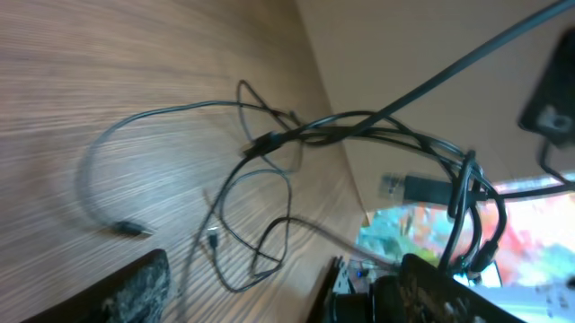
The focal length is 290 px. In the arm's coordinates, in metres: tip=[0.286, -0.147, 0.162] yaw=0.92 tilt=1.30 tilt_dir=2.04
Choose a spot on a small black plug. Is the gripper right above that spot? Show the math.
Small black plug: at (127, 228)
Going straight down, the gripper lands at: (33, 303)
Offset right in the image ≈ 0.041 m
Offset up in the image ≈ 0.062 m
Image right, in the arm's axes = (cos(yaw), sin(yaw)) = (cos(0.92), sin(0.92)) = (0.606, 0.796)
Image up, in the arm's axes = (-sin(yaw), cos(yaw)) = (-0.796, 0.606)
Move = offset right × image right + offset up × image up = 0.041 × (0.606, 0.796) + 0.062 × (-0.796, 0.606) = (-0.025, 0.070) m
New position = tip + move = (0.286, -0.147) + (-0.025, 0.070) = (0.261, -0.077) m
Length of the move = √((-0.025)² + 0.070²) = 0.074 m
Lined up (within 0.02 m)? 0.074 ≥ 0.02, so no
